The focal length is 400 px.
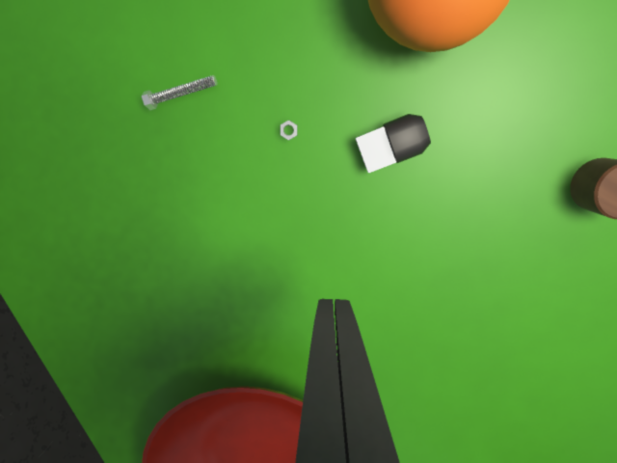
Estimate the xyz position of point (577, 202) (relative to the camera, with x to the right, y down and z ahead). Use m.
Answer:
(0.152, -0.017, 0.224)

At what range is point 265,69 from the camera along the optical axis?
0.744 ft

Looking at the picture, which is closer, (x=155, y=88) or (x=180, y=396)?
(x=155, y=88)

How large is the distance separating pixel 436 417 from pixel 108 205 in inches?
10.37

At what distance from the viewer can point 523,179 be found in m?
0.23

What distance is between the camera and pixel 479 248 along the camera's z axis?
242 mm

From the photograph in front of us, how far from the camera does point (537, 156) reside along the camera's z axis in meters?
0.23

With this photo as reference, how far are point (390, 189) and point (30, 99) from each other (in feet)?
0.75

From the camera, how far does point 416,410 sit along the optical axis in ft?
0.90

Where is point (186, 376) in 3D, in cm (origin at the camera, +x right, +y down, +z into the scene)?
(-8.8, 10.5, 28.6)

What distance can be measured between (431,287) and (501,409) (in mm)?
102

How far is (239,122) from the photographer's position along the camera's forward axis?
0.774ft

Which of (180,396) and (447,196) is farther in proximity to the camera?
(180,396)

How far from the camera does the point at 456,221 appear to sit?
0.783ft

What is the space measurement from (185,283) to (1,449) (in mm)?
452

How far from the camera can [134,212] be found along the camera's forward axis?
25.7 centimetres

